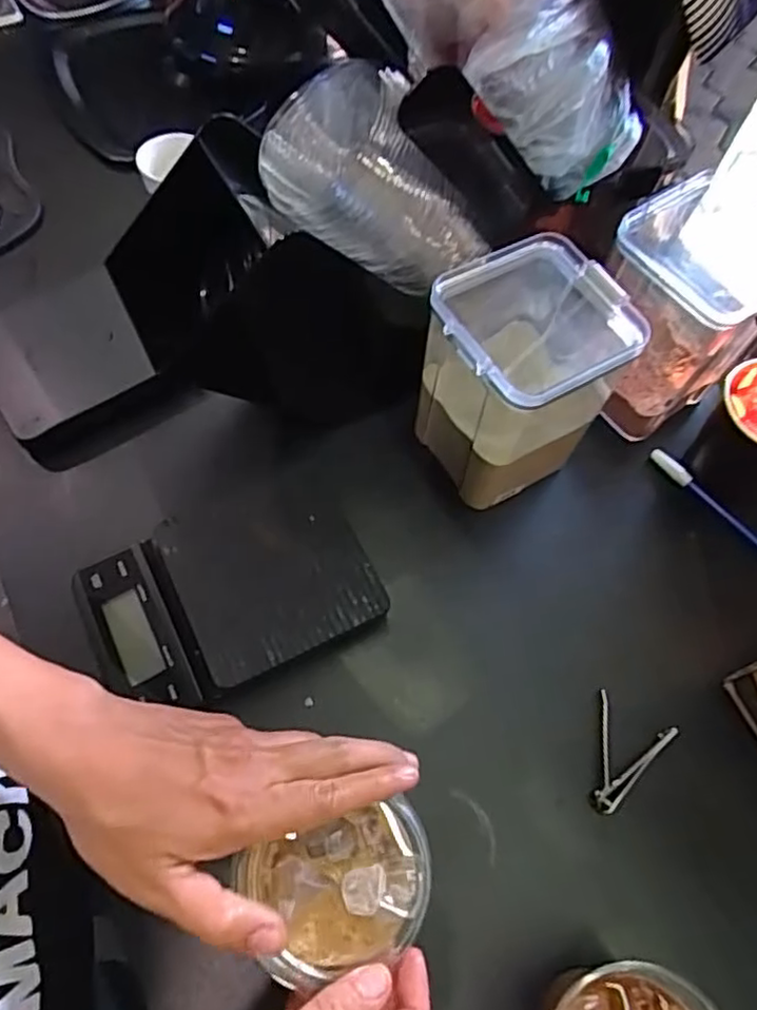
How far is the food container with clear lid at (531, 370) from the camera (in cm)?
49.5
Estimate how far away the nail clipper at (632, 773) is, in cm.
45.5
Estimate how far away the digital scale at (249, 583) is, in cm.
48.4
